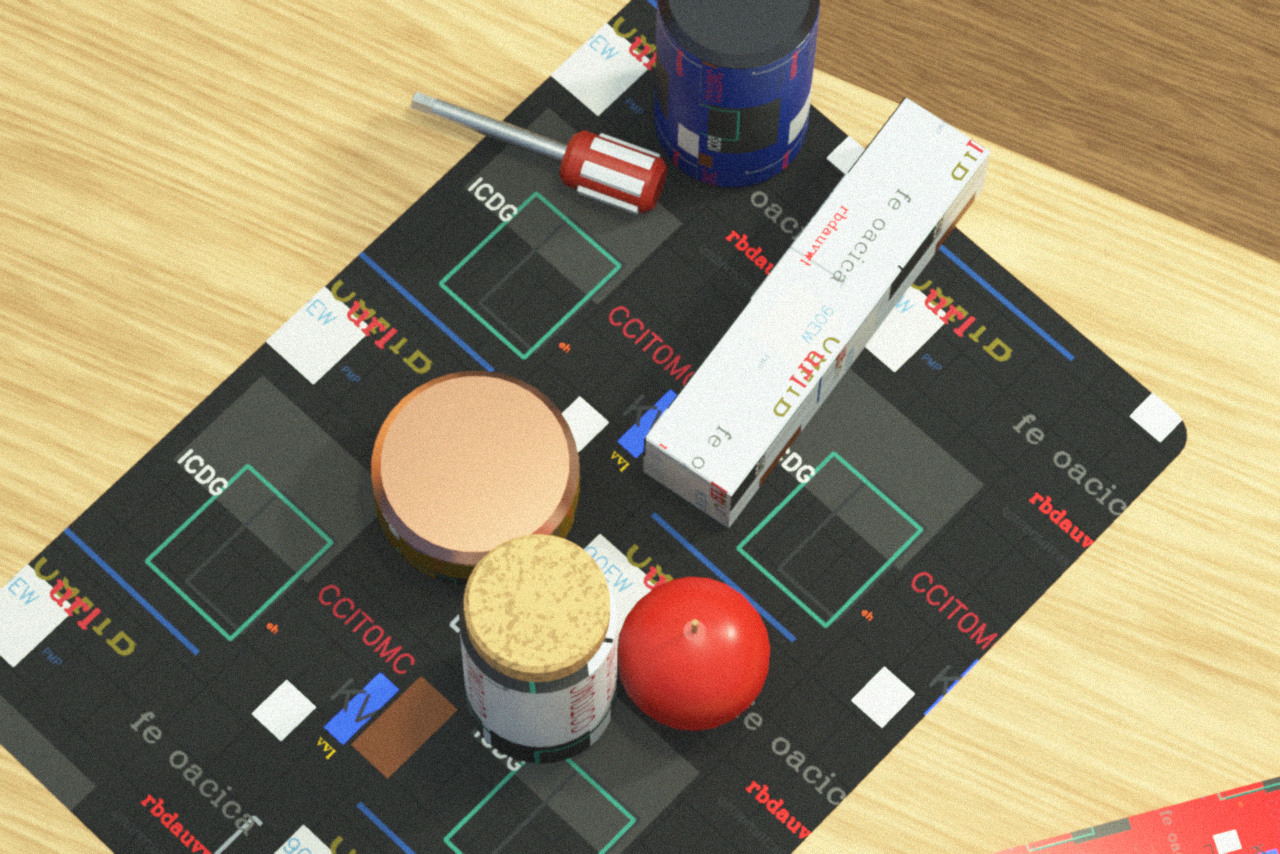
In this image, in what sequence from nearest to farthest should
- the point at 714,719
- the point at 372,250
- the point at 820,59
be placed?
the point at 714,719 < the point at 372,250 < the point at 820,59

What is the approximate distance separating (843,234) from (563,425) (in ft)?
0.469

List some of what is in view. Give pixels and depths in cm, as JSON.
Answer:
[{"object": "jar", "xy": [539, 649], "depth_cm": 162.0}, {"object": "screwdriver", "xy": [580, 160], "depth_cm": 179.8}]

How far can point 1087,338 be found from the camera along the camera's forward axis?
5.892 ft

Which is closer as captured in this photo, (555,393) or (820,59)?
(555,393)

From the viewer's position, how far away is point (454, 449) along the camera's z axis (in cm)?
173.8

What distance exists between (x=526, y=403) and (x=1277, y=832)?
350 mm

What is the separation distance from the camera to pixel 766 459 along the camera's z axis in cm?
174.7

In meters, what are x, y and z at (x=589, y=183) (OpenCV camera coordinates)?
(-0.021, -0.103, 1.800)

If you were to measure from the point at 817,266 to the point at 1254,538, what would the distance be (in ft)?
0.700

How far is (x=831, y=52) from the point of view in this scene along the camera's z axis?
2.726 m

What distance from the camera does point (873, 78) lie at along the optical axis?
2.719 meters

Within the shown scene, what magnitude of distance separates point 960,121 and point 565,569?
3.705 feet

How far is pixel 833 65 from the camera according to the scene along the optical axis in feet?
8.932

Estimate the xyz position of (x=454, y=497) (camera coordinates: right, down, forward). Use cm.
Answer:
(-7.5, 2.9, 173.0)

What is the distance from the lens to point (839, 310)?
5.764 ft

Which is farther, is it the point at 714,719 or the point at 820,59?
the point at 820,59

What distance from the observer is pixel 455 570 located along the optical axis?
1732 mm
